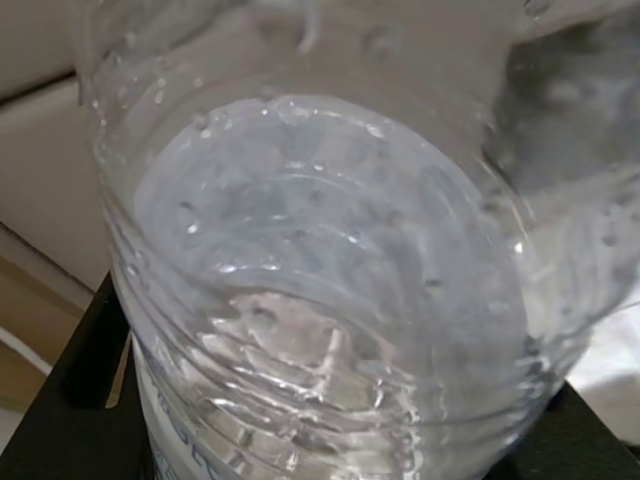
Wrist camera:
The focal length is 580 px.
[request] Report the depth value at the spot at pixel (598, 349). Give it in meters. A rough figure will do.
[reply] About 0.77 m.
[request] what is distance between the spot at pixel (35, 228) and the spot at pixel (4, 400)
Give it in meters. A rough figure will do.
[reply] Just about 0.16 m.
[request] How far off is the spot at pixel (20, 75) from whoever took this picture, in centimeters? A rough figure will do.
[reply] 29 cm.
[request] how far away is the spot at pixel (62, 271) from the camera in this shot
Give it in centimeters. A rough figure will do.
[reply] About 46 cm from the camera.
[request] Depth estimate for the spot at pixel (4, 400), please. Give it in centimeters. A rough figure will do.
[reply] I'd estimate 44 cm.
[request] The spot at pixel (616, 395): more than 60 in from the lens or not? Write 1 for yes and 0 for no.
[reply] 0
